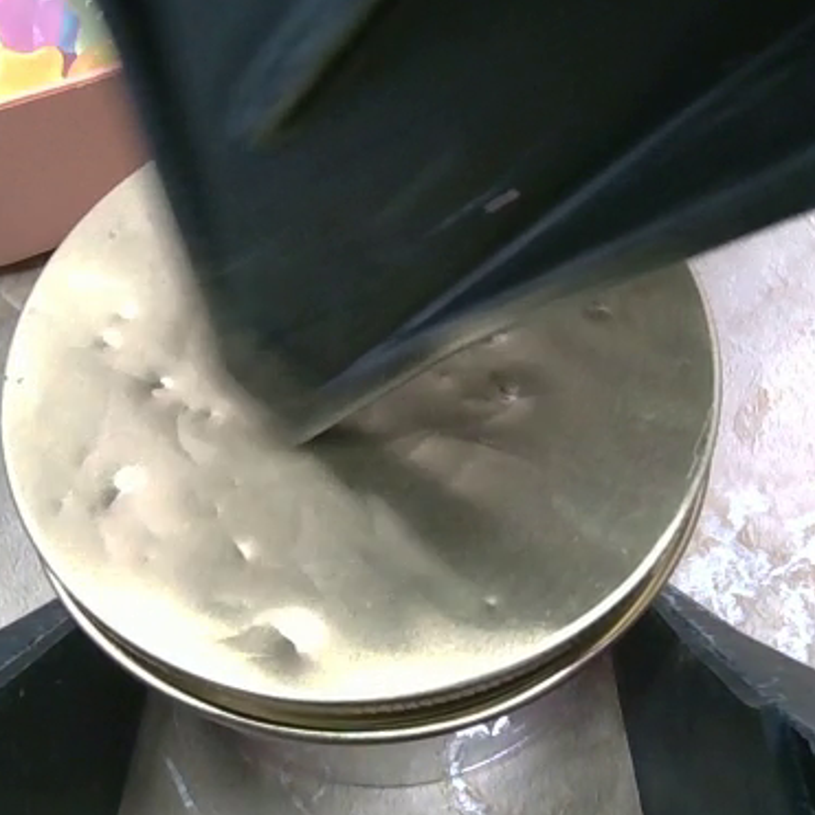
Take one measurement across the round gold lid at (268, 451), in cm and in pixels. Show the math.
Real size ≈ 7.4 cm
Opposite edges: (5, 403), (685, 529)
Size in the image = sqrt((685 - 5)^2 + (529 - 403)^2) = 692 px
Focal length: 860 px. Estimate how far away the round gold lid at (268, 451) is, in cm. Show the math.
Distance = focal length * real size / size in the image = 860 * 7.4 / 692 = 9.2 cm
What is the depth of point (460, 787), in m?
0.138
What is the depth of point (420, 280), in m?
0.073
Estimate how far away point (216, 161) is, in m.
0.070
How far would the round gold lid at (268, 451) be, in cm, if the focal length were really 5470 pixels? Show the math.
Distance = focal length * real size / size in the image = 5470 * 7.4 / 692 = 58.5 cm
